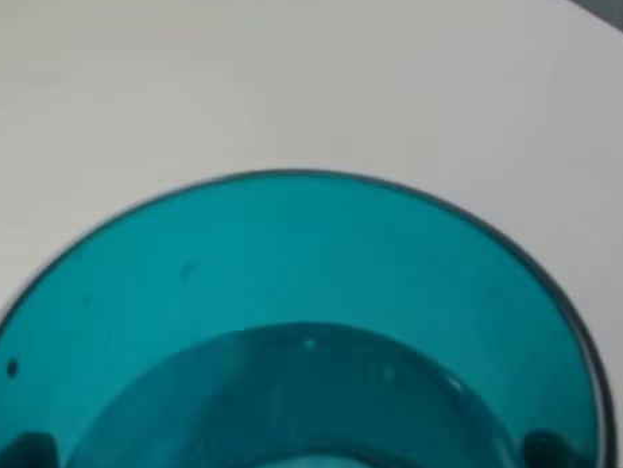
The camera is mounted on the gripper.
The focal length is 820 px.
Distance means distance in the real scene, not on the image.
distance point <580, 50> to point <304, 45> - 0.154 meters
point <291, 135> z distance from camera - 0.430 meters
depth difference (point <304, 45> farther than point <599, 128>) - 0.064 meters
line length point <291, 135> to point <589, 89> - 0.158 meters
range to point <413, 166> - 0.408 meters
